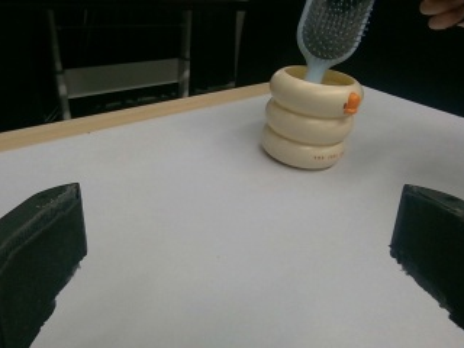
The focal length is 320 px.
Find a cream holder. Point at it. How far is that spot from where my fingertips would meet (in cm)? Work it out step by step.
Where the fingertips would meet: at (238, 191), depth ≈ 11.2 cm
Cream holder: at (311, 109), depth ≈ 32.4 cm
Forward = object depth - fingertip depth = 32.4 - 11.2 = 21.2 cm
Right of the fingertips ≈ 9.5 cm
Down from the fingertips ≈ -7.2 cm
Distance = √(forward² + right² + down²) = √(21.2² + 9.5² + (-7.2)²) = 24.3 cm
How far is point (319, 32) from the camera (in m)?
0.35
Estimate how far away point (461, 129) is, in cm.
52.4
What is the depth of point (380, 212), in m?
0.31
